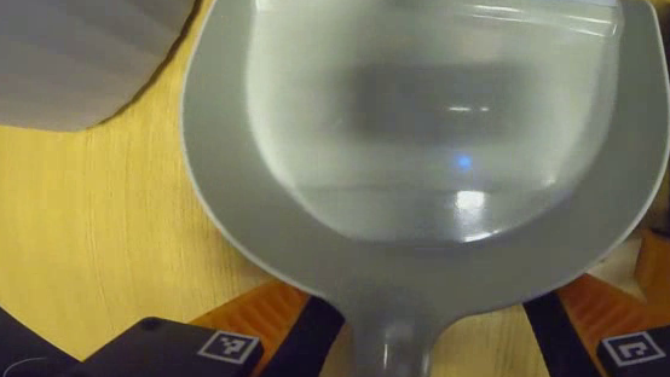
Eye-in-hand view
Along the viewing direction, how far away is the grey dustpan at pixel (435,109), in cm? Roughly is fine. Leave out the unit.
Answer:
13
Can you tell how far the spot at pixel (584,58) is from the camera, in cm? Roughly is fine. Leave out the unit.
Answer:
11
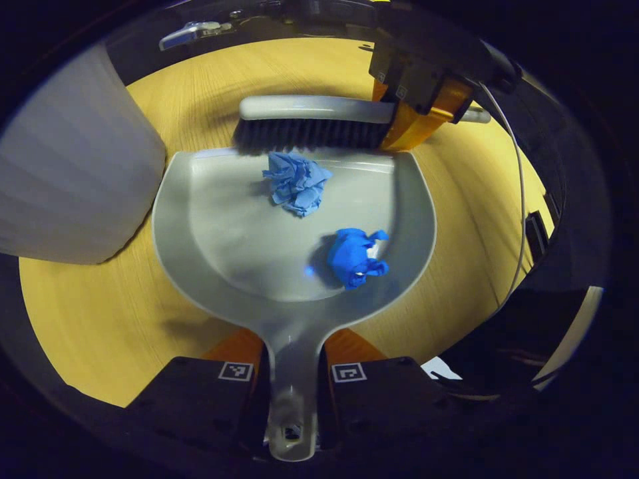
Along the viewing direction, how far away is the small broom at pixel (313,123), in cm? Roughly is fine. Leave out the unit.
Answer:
13
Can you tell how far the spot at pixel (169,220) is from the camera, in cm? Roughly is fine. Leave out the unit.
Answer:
12
